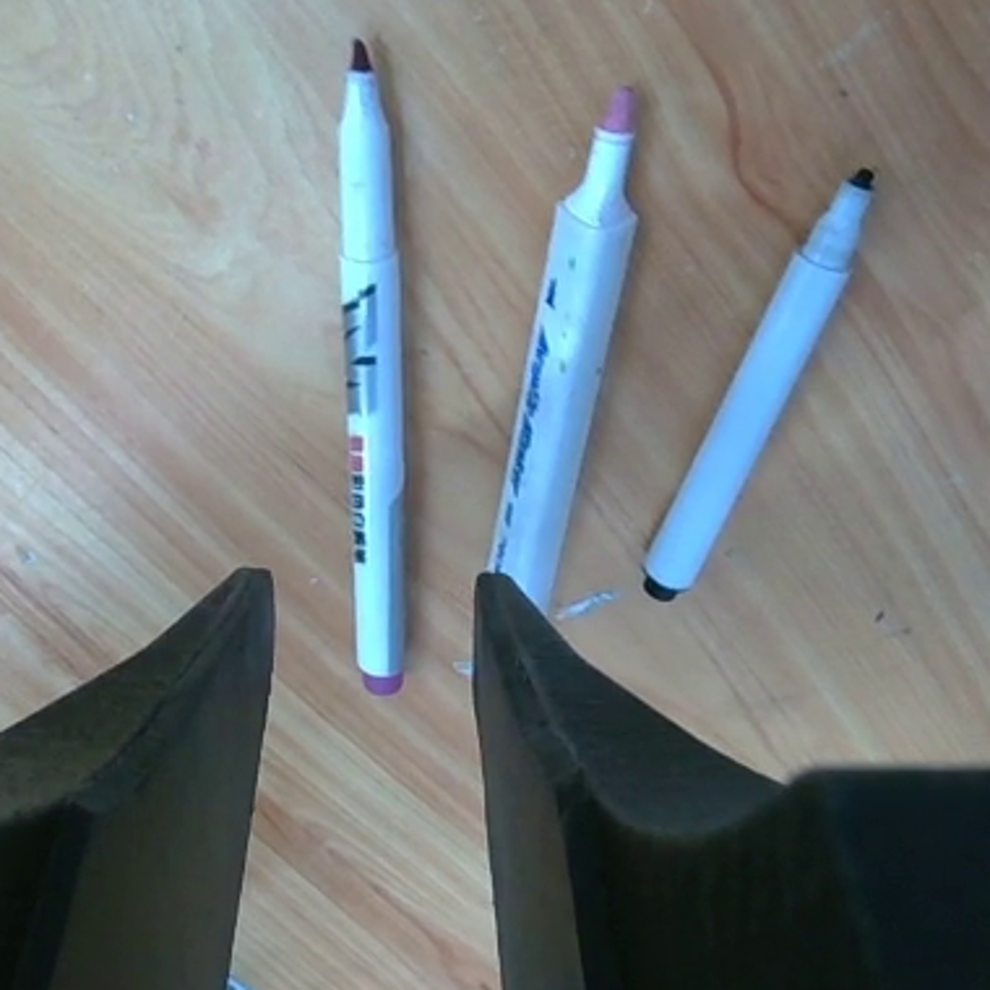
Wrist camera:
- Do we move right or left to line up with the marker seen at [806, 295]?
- Right.
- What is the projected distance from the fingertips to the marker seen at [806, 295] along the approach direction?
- 1.6 inches.
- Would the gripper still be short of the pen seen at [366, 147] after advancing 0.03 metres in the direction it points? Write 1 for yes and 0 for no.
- 1
